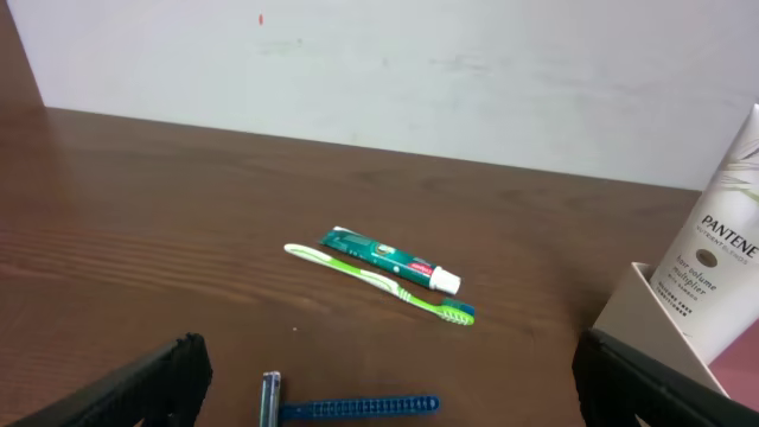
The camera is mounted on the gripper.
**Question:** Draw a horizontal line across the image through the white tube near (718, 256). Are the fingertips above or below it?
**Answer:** below

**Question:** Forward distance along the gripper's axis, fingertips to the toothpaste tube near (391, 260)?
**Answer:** 23.2 cm

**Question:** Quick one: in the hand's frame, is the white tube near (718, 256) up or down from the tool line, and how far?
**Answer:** down: 5.1 cm

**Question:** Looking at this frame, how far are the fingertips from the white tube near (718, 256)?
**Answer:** 24.2 cm

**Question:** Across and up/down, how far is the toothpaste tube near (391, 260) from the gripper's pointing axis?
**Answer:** right: 0.9 cm, then down: 12.3 cm

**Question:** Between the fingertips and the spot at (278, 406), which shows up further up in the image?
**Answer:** the fingertips

